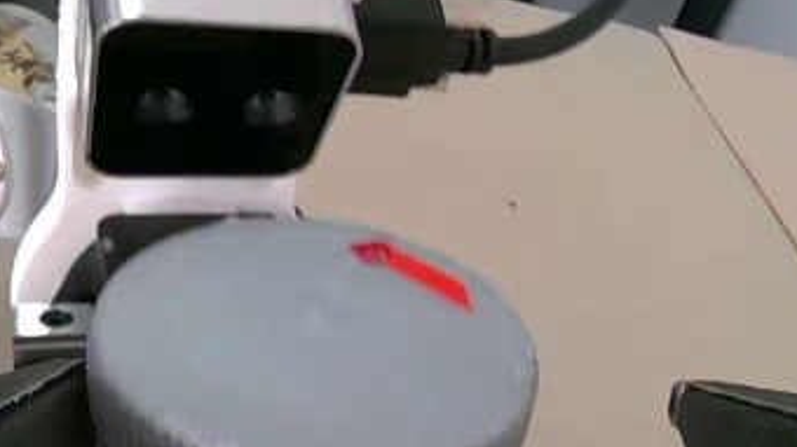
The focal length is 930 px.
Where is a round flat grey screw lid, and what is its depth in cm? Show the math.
Position in the image: (315, 368)
Opposite edges: (89, 372), (536, 391)
Apparent span = sqrt((536 - 89)^2 + (391 - 372)^2) = 447 px
Actual span: about 4.6 cm
Distance = focal length * actual span / apparent span = 930 * 4.6 / 447 = 9.6 cm
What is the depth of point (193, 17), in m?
0.131
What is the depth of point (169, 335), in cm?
9.6
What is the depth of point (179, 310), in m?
0.101
